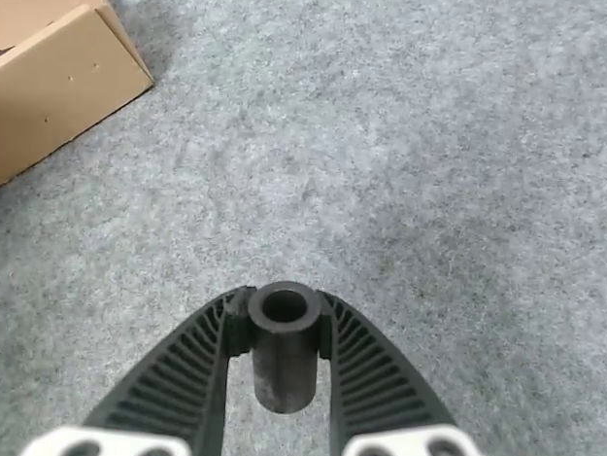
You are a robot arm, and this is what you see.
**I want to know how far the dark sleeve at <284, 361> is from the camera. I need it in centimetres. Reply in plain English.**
Judging by eye, the dark sleeve at <284, 361> is 12.0 centimeters from the camera.

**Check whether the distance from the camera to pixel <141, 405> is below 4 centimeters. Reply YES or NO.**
NO

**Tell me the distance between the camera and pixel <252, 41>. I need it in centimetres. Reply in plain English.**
The depth of pixel <252, 41> is 30.1 centimeters.

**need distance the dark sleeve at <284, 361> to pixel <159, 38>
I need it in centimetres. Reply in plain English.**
The segment joining the dark sleeve at <284, 361> and pixel <159, 38> has a length of 28.3 centimeters.

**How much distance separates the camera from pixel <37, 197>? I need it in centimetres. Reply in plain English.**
From the viewpoint of this photo, pixel <37, 197> is 28.8 centimeters away.

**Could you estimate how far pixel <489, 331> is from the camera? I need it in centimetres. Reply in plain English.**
Pixel <489, 331> sits 20.8 centimeters from the camera.

